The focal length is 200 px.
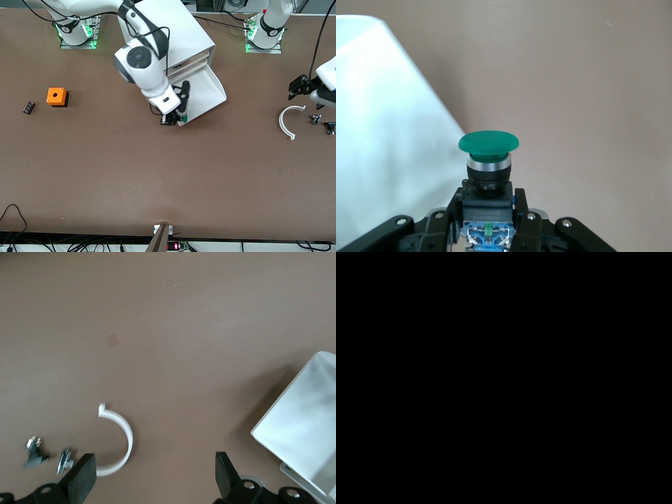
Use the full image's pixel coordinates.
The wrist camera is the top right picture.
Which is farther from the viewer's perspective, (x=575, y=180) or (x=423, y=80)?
(x=575, y=180)

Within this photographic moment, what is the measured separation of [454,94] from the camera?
0.359 m

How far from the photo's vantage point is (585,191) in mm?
361

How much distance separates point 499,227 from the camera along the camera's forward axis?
0.421 feet

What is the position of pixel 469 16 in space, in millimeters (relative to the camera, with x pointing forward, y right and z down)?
(381, -67, -208)

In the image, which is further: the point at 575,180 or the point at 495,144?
the point at 575,180

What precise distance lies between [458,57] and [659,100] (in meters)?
0.399

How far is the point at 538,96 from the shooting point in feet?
1.230

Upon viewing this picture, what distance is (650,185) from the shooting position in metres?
0.373

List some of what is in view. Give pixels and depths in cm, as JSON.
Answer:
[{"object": "button", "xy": [488, 174], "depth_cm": 12.2}]

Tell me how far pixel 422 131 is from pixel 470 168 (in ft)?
0.551

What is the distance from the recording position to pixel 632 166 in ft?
1.230

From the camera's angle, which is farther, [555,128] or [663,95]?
[663,95]

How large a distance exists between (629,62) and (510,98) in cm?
25.3

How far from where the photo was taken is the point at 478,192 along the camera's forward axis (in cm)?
12.8

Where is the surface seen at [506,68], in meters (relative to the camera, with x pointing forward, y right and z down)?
(0.376, 0.002, -0.109)

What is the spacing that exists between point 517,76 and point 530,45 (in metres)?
0.069

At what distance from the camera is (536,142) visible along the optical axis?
36.3cm
